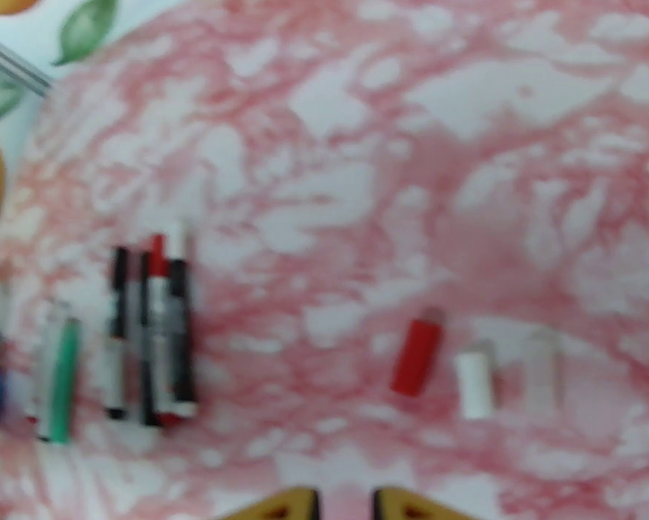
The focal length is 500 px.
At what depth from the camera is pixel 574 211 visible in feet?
0.744

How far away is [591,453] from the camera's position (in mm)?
186

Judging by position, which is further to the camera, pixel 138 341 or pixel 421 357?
pixel 138 341

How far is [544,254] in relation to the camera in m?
0.229

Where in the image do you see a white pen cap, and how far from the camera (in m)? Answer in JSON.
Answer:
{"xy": [475, 386], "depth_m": 0.214}

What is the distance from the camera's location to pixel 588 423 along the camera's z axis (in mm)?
192

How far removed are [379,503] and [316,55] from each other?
0.349 metres

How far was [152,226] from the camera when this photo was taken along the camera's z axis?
0.396 m

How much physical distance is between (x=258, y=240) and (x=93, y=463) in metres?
0.238

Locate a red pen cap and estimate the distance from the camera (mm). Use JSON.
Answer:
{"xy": [418, 357], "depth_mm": 234}

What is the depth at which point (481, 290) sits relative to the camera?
241mm

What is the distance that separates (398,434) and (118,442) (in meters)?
0.231

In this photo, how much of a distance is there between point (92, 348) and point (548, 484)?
368mm

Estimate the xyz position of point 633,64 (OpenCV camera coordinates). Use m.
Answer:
(0.181, -0.118, 0.229)

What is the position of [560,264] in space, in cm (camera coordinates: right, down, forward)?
(11.6, 0.2, 22.3)

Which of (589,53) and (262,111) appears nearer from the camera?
(589,53)

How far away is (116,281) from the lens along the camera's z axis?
0.379m

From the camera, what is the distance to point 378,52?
0.330 metres

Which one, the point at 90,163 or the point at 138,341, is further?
the point at 90,163
